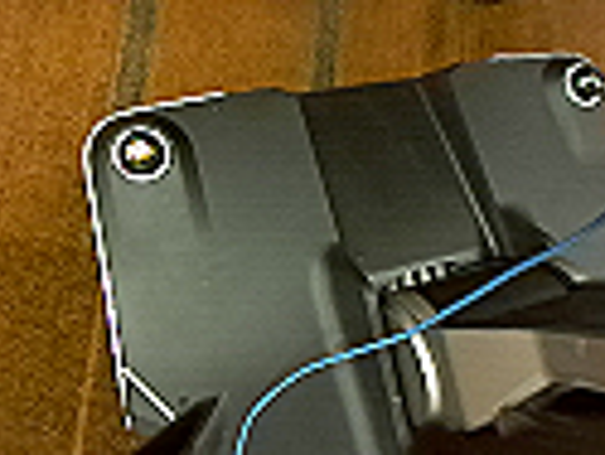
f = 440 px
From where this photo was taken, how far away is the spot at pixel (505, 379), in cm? 28.8cm or so.
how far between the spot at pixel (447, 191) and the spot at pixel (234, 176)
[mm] Roughly 250mm in a straight line.
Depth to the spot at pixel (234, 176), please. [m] I'd estimate 0.437m.
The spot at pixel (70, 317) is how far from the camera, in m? The camera is 0.644m from the spot at pixel (70, 317).
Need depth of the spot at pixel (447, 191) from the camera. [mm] The spot at pixel (447, 191) sits about 516mm away.
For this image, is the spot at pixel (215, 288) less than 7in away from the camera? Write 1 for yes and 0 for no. 0
